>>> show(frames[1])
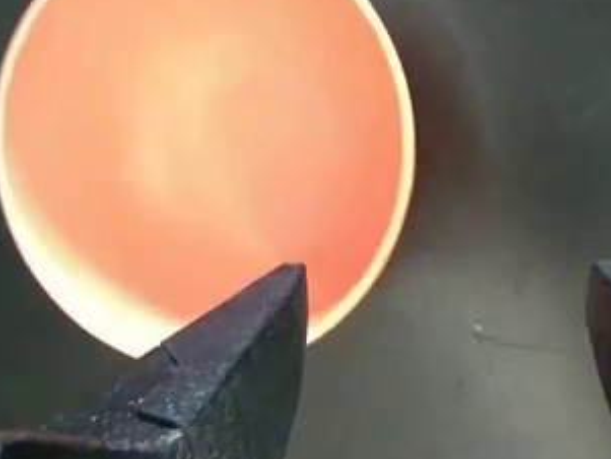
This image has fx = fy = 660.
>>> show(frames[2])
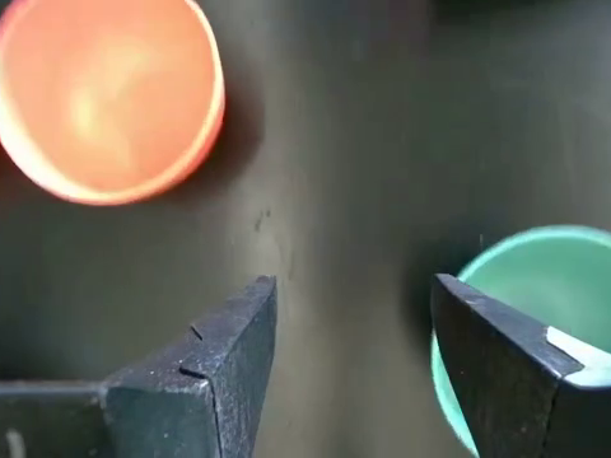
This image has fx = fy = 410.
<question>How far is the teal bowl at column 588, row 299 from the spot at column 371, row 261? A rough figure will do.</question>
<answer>~6in.</answer>
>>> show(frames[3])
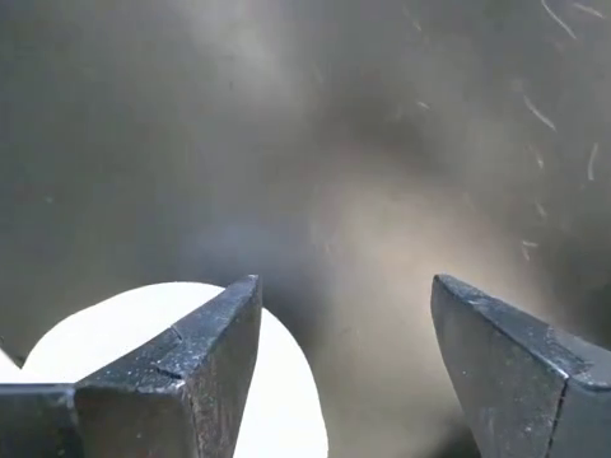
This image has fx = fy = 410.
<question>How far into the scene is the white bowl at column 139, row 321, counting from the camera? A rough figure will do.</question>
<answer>~8in.</answer>
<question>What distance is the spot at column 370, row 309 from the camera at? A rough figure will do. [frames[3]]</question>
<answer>~10in.</answer>
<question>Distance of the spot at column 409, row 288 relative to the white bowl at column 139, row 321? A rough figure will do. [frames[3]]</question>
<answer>~6in.</answer>
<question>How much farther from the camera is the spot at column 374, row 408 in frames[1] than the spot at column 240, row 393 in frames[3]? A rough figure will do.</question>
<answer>8in.</answer>
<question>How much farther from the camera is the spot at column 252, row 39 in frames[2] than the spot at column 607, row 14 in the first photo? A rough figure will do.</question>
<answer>4in.</answer>
